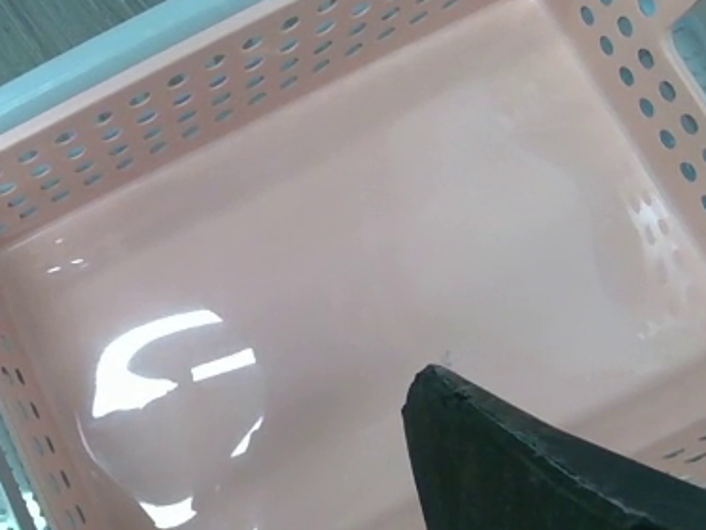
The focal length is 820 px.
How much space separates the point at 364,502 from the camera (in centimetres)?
34.4

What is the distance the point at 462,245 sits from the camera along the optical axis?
36.6 cm

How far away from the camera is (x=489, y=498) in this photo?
0.12 m

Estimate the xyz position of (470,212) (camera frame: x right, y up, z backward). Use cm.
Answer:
(4.8, 2.2, -36.8)

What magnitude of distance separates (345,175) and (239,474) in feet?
0.45

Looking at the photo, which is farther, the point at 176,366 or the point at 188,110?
the point at 176,366

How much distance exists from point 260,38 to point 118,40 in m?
0.05

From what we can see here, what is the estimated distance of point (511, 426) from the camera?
0.12m

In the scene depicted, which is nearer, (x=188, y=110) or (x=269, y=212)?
(x=188, y=110)

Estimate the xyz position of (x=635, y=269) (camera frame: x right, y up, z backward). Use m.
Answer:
(0.113, -0.002, -0.368)

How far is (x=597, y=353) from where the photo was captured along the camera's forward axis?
0.36 metres

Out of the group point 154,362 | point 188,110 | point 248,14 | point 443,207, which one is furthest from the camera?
point 443,207

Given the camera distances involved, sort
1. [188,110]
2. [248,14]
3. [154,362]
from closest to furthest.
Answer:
[248,14] < [188,110] < [154,362]

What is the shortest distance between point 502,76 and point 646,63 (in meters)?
0.06

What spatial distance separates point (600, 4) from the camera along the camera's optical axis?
0.35m

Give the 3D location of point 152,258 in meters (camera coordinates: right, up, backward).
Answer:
(-0.087, 0.003, -0.349)

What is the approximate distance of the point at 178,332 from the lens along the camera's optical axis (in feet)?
1.14

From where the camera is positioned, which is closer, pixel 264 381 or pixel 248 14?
pixel 248 14

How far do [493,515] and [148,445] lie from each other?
0.25m

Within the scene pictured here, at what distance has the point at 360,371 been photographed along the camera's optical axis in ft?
1.16

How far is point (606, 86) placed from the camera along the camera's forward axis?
368 mm

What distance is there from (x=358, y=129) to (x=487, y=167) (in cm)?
5.7

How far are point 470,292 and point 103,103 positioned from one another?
17.3 centimetres
